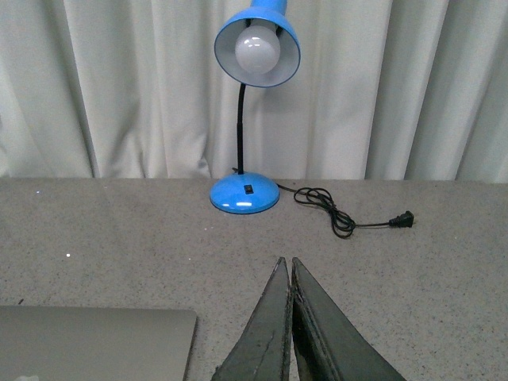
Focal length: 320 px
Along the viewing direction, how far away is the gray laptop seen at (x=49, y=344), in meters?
0.351
